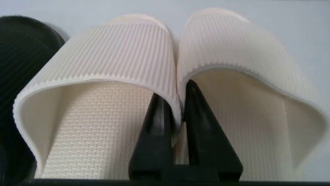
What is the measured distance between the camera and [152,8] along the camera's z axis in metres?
0.234

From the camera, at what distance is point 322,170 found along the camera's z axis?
0.139 m
